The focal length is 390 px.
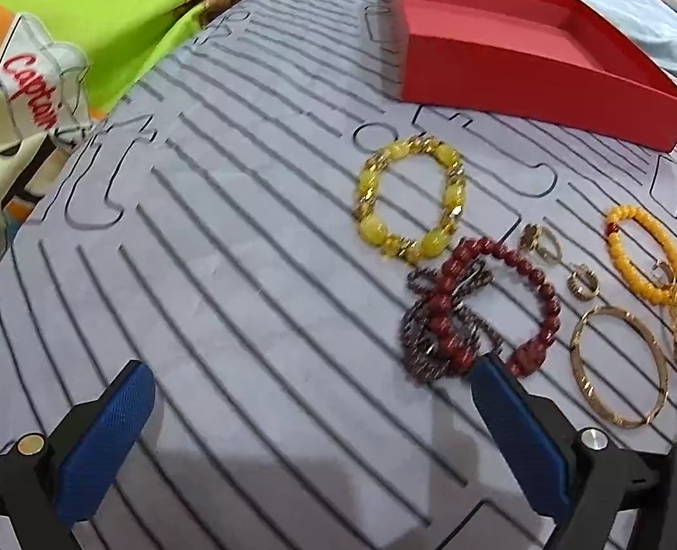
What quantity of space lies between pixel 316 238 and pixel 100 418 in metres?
0.119

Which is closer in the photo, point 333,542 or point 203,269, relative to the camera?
point 333,542

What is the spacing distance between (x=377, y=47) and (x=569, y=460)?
0.310 m

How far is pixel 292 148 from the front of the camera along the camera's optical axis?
0.674ft

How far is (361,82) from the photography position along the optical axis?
24.6 centimetres

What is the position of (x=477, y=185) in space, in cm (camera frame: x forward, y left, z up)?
(19.6, -7.4, 4.7)

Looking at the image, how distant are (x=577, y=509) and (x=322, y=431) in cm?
9.2

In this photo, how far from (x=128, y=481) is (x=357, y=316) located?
10.9 cm

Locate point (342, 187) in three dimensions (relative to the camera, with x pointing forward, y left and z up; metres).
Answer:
(0.191, -0.002, 0.043)

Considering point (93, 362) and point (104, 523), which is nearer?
point (104, 523)

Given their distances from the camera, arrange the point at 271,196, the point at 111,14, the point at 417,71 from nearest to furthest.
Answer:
the point at 271,196 < the point at 417,71 < the point at 111,14

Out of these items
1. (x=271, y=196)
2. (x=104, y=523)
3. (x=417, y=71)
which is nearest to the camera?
(x=104, y=523)

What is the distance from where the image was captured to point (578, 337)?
148mm

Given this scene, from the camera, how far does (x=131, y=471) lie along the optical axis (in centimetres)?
11.5

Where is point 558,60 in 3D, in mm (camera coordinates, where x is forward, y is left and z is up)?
(187, -139, 127)

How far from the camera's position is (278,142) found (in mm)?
208

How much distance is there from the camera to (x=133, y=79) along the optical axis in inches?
11.41

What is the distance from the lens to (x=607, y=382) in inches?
5.45

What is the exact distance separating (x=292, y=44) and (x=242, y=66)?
0.172 feet

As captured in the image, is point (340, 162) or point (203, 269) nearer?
point (203, 269)

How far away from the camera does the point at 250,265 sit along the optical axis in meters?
0.164

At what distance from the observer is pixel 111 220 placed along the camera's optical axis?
0.567 feet

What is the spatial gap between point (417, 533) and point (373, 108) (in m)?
0.225
